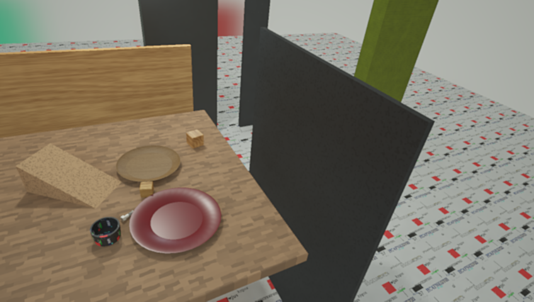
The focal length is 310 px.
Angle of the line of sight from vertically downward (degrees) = 56
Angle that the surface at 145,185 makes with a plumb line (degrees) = 88
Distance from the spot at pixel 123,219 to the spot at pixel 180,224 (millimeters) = 137
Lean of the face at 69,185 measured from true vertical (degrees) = 67
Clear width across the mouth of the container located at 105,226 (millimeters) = 55
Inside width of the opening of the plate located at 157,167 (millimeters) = 182
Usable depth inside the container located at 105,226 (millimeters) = 29
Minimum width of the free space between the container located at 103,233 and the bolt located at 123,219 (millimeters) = 21
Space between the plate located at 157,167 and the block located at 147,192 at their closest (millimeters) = 18
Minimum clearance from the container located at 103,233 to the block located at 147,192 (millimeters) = 108
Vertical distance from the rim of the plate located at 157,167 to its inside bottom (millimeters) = 12
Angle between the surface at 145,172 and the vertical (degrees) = 90
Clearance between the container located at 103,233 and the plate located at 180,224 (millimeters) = 19
